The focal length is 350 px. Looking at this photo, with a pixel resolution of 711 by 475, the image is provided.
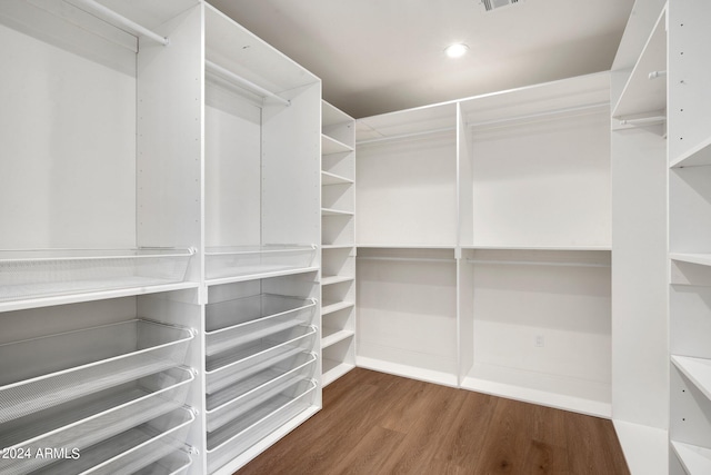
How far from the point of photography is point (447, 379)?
2.96 meters

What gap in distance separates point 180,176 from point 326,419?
1784 millimetres

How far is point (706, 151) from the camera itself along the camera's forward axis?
1068 mm

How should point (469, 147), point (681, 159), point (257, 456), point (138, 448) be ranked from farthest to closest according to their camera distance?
point (469, 147), point (257, 456), point (138, 448), point (681, 159)

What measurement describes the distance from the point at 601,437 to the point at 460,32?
2.71m

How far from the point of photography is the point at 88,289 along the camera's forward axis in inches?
51.1

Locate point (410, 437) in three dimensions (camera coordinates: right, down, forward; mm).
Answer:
(341, 1239, 2166)

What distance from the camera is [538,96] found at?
2576 mm

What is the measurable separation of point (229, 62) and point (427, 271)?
7.98 ft

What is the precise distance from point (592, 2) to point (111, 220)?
2890mm

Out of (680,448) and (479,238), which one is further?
(479,238)

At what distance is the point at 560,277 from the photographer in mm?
2889

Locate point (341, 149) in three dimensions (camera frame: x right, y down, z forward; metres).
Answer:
(-0.12, -0.79, 3.14)

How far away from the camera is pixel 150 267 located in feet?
5.20

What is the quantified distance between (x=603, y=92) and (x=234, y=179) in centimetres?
271

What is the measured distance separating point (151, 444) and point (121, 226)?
1.06 meters

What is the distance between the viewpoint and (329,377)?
299 cm

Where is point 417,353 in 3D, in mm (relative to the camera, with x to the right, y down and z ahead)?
(615, 1153, 3488)

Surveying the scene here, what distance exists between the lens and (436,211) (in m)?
3.43

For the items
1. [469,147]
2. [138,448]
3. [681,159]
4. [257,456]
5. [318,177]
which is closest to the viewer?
[681,159]

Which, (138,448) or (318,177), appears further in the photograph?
(318,177)

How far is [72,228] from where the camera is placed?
5.28 ft

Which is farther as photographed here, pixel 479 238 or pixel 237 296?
pixel 479 238
